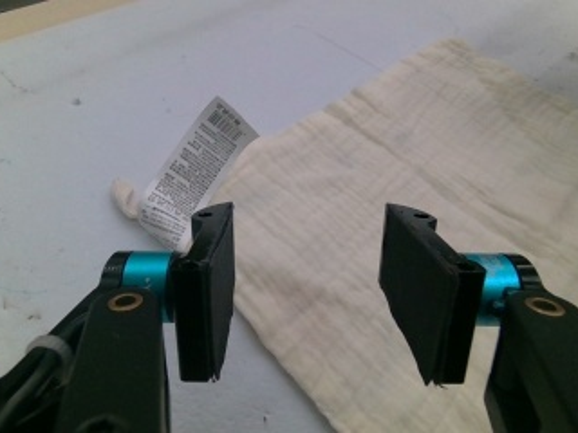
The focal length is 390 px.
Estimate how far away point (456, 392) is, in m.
0.163
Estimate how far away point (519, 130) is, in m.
0.272
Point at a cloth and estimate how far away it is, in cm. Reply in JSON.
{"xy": [447, 141], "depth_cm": 25.9}
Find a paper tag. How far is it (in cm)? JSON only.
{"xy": [179, 193], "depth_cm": 20.6}
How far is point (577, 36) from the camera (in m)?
0.365
